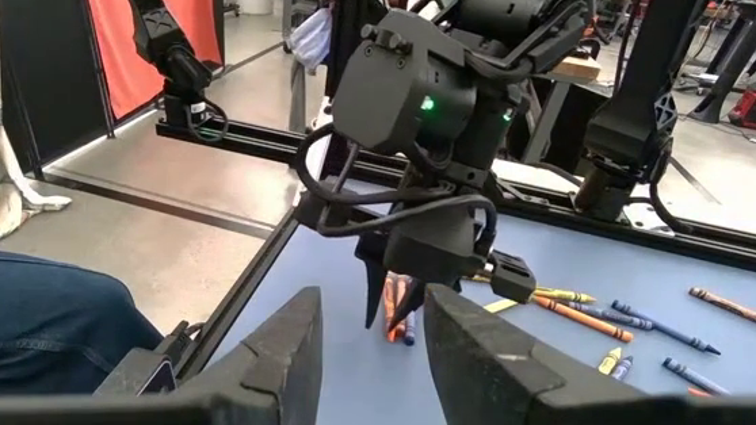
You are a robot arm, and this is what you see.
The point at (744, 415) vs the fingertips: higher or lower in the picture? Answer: Lower.
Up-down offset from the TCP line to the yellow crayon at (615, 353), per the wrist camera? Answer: 17.5 centimeters down.
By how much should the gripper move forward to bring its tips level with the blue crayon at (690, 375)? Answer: 21.0 centimeters.
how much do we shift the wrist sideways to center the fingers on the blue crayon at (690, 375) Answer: 29.8 centimeters to the right.
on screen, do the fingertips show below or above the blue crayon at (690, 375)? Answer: Above.
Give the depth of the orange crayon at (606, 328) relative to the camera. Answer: 40.6 centimeters.
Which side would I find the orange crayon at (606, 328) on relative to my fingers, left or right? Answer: Right.
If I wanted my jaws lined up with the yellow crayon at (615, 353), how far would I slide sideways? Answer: 24.3 centimeters to the right.
